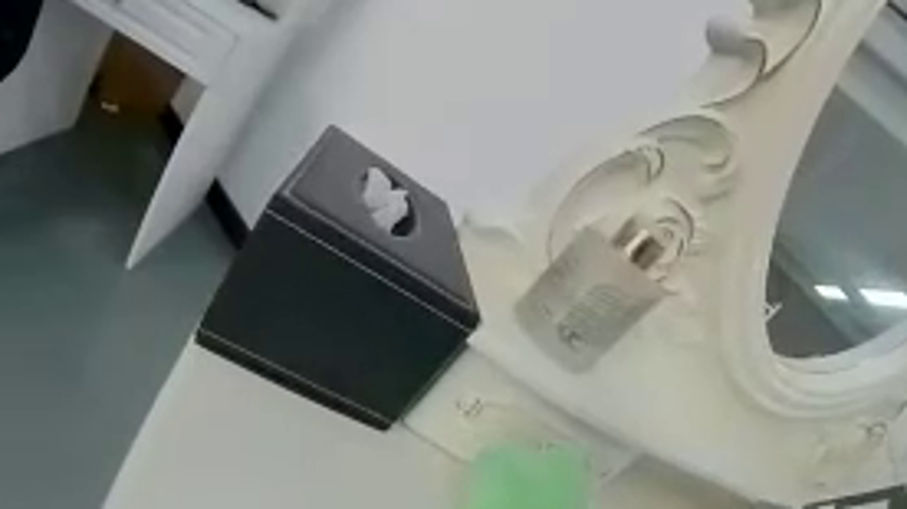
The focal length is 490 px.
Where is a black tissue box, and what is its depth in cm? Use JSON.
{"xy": [349, 313], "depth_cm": 24.6}
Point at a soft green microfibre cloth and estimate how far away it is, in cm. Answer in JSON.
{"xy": [524, 500], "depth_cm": 26.5}
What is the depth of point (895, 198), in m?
2.52
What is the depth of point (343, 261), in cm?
23.1
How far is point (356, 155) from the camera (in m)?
0.34
